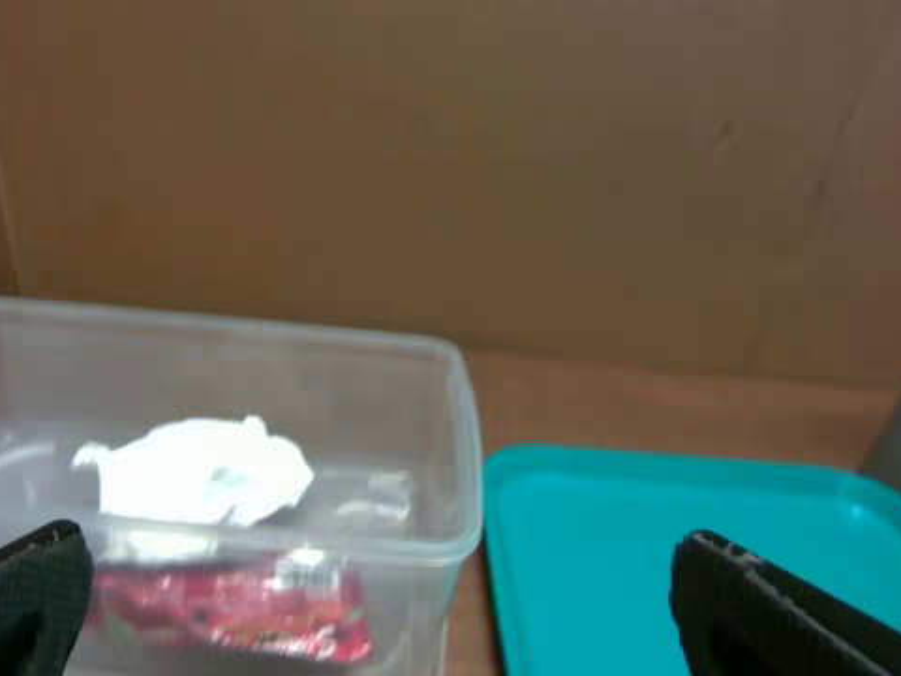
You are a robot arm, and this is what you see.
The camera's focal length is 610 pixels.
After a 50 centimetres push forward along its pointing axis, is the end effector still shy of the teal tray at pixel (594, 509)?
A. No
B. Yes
A. No
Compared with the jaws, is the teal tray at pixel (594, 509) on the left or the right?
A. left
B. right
B. right
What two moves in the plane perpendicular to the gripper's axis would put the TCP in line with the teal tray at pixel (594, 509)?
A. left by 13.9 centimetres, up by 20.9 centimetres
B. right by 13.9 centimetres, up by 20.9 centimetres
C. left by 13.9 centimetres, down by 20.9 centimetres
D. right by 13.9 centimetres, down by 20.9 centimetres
D. right by 13.9 centimetres, down by 20.9 centimetres
